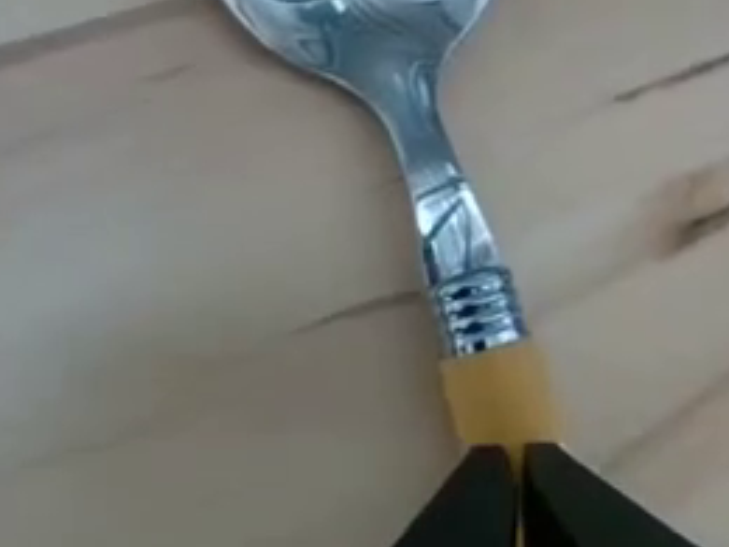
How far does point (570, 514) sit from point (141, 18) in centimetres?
8.0

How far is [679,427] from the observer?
12.8 centimetres

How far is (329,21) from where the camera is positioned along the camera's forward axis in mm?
117

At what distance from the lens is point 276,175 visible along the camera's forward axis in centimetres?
12.0

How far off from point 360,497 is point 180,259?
38 mm

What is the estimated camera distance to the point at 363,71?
117 millimetres

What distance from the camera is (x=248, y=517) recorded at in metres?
0.115

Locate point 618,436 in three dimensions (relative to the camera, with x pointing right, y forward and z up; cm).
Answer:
(3.6, 12.6, -2.3)

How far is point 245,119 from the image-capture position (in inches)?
4.71

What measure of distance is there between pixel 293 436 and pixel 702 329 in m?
0.062

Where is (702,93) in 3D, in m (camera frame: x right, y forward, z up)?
(0.051, 0.135, 0.027)

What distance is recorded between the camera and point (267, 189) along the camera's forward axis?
11.9 cm

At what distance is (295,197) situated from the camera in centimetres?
12.0

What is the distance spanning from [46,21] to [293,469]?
0.063 metres

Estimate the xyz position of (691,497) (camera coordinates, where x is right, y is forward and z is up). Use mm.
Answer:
(48, 127, -33)

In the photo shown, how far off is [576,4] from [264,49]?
0.046 m

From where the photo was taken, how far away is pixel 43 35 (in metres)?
0.116

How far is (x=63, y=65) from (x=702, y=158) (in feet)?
0.293
